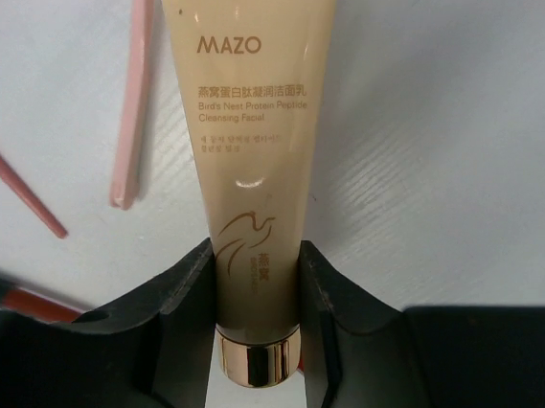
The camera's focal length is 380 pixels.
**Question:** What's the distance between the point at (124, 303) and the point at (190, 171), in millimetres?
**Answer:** 97

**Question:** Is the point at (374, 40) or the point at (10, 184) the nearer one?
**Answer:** point at (374, 40)

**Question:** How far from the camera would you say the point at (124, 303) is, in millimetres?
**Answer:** 83

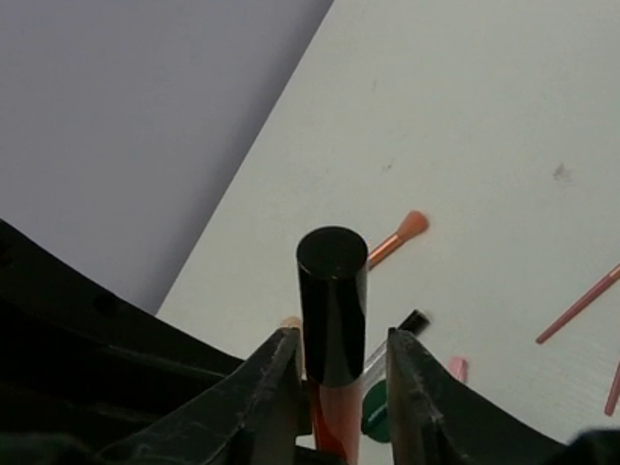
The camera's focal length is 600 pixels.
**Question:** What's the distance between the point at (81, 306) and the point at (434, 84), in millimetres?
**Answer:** 518

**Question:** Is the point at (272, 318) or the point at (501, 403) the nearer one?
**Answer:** point at (501, 403)

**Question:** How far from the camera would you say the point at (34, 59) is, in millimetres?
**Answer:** 706

